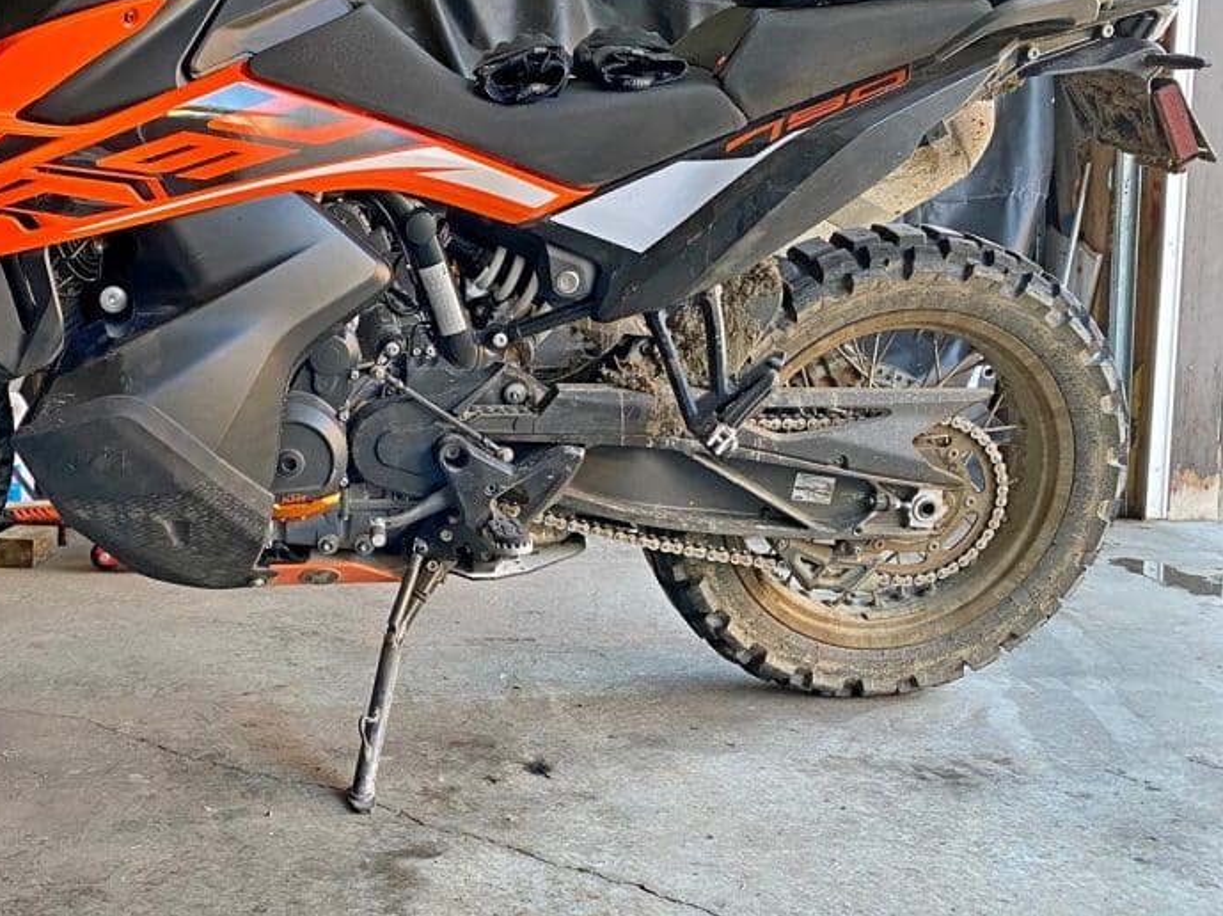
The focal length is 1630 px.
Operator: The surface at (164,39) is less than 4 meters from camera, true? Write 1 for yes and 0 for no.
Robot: 1
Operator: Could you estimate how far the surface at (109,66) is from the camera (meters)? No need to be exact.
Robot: The depth is 1.78 meters.
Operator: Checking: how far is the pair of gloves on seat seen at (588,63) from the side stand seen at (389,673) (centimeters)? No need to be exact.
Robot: The distance is about 78 centimeters.
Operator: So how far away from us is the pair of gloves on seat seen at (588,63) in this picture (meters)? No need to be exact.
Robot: I'd say 1.99 meters.
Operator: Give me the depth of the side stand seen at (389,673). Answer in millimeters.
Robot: It's roughly 1952 millimeters from the lens.
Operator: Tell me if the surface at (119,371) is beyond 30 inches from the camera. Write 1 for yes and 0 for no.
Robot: 1
